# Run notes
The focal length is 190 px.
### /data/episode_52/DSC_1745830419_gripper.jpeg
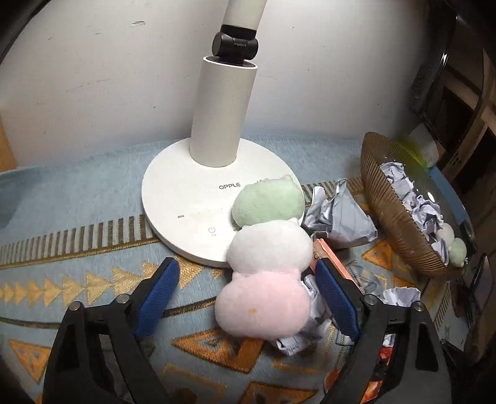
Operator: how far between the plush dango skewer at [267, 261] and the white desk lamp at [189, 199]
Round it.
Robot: About 3 inches.
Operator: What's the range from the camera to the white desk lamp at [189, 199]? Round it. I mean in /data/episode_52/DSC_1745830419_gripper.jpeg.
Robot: About 6 inches.
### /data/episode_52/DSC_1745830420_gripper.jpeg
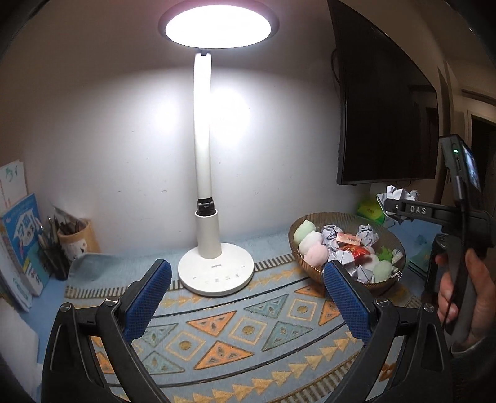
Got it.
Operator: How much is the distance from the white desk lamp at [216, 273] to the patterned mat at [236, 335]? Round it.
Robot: About 5 inches.
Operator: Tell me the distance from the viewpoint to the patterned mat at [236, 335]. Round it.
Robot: About 9 inches.
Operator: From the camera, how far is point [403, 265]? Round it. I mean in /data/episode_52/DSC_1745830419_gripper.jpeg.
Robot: About 7 inches.
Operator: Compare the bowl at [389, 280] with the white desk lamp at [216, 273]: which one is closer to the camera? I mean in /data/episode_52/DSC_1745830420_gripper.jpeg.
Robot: The bowl.
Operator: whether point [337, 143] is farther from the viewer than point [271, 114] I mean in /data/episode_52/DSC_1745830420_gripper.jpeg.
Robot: Yes.
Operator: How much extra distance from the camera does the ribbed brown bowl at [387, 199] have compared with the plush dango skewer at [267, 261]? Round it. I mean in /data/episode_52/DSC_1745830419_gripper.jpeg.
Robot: About 2 inches.
